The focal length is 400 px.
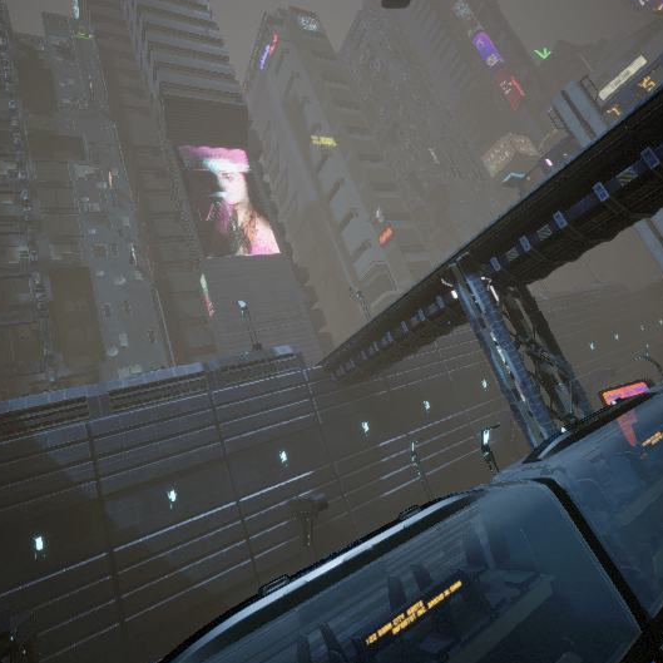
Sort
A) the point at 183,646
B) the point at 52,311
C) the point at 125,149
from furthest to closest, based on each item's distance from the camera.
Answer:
the point at 125,149
the point at 52,311
the point at 183,646

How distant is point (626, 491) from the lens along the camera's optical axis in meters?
9.44

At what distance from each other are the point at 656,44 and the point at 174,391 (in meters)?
110

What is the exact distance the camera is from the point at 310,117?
68642 millimetres

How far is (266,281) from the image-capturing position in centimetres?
4084

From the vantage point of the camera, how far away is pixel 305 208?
246 ft

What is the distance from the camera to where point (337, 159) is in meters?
66.8

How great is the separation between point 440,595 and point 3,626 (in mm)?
14745

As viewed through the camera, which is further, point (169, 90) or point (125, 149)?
point (125, 149)

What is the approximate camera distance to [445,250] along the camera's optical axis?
76.4m

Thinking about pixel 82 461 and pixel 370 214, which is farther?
pixel 370 214

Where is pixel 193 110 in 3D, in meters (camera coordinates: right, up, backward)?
(-14.91, 23.90, -42.61)

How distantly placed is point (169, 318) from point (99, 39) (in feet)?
124

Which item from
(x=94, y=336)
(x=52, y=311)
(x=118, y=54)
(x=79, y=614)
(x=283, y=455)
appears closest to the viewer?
(x=79, y=614)

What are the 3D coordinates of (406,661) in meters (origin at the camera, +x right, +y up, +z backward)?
(1.26, -5.51, -6.88)

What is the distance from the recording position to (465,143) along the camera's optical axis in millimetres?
76940

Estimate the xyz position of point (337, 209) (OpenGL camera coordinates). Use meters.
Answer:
(1.03, 20.36, -66.27)

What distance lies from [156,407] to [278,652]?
12.4 metres

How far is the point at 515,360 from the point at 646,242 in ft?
78.8

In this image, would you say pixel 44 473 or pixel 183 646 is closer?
pixel 183 646

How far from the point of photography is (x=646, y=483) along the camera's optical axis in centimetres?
1008

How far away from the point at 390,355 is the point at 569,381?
8527mm

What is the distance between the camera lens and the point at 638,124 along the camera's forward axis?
415 inches
